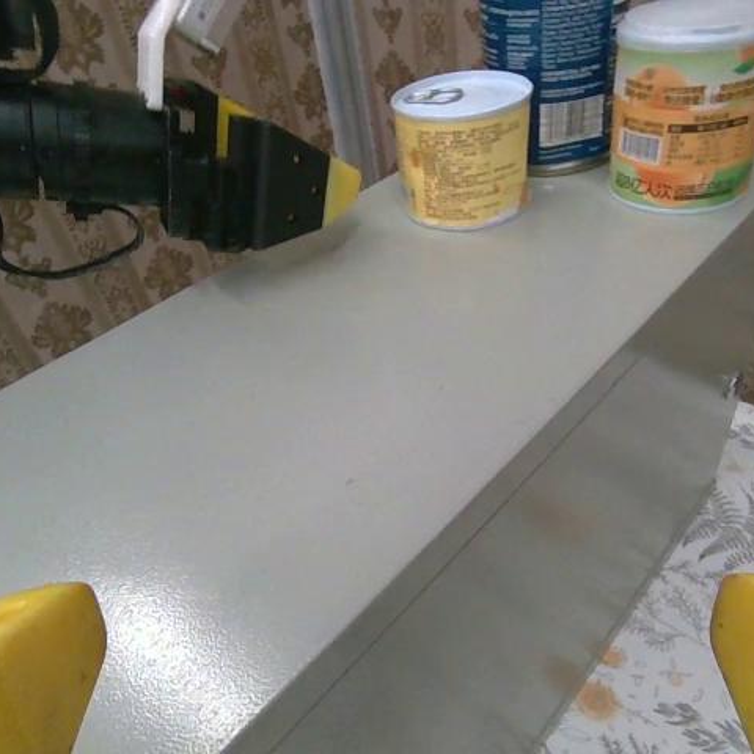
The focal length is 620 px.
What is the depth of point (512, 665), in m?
0.31
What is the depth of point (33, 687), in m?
0.08
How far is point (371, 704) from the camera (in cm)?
20.2
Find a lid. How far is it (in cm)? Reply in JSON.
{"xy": [663, 24], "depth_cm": 28.3}
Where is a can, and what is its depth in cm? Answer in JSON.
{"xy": [461, 121], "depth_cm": 30.1}
